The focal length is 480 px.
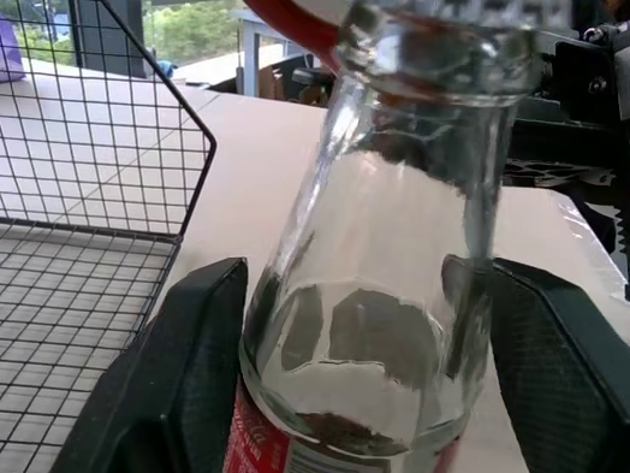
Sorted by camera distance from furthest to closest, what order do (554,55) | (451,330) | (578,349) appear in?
(554,55) → (451,330) → (578,349)

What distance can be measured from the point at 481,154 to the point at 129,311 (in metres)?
0.207

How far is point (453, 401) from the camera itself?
0.091 metres

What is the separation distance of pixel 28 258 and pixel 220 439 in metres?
0.239

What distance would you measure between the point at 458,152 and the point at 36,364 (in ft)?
0.673

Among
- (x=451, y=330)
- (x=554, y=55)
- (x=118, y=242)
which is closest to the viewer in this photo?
(x=451, y=330)

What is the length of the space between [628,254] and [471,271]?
0.068 meters

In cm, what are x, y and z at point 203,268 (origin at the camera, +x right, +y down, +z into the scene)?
(-2.2, 0.6, 9.2)

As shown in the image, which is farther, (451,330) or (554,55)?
(554,55)

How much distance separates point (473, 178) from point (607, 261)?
1.122ft

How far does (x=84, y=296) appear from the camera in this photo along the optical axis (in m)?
0.244

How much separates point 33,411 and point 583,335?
0.200 metres

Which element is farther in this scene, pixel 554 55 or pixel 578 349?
pixel 554 55

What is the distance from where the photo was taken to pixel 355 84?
7.7 cm

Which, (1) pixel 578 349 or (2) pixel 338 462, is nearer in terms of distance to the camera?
(1) pixel 578 349

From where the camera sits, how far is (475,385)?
3.66 inches

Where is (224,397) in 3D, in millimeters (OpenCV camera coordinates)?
(-16, 28, 82)

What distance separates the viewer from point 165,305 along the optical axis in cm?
7.9

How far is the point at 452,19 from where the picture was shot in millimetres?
67

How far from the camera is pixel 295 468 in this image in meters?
0.092

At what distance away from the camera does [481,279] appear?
8.7cm

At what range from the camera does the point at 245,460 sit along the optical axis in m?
0.100

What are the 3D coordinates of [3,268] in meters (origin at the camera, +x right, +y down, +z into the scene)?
(-0.170, 0.018, 0.258)
